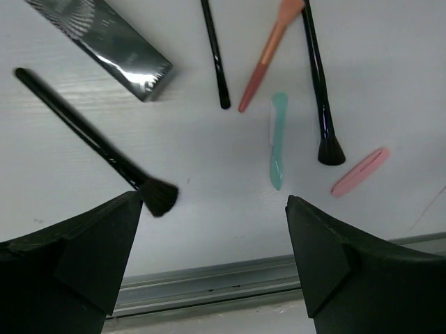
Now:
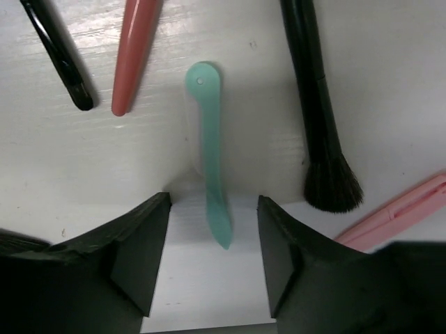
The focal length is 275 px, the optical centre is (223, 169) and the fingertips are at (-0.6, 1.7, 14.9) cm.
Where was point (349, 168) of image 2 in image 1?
[339, 144]
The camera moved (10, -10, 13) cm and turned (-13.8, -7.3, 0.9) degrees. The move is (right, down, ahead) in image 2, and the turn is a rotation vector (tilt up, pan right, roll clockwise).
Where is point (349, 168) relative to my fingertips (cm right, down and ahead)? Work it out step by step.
Match in image 1: (339, 144)
Lens distortion: small
Without the rotation = (339, 144) rotated by (13.8, 7.3, -0.9) degrees = (390, 68)
Parallax in y = 68 − 168 = -100 px
Pixels from centre = 68 − 169 = -101 px
Depth = (focal length × move down − pixels from centre × move ahead) ÷ parallax = (275 × (-10) − (-101) × 13) ÷ (-100) = (-2750 − (-1313)) ÷ (-100) = -1437 ÷ (-100) = 14.4 cm
Right of the camera = (x − centre x) × depth ÷ focal length = (349 − 223) × 14.4 ÷ 275 = 6.6 cm
Down from the camera = (y − centre y) × depth ÷ focal length = (168 − 169) × 14.4 ÷ 275 = -0.1 cm
From the fingertips = (right, down, depth) − fingertips = (6.6, -0.1, 14.4) − (-0.6, 1.7, 14.9) = (7.2, -1.8, -0.5) cm
Would closing now pinch that exact spot? no
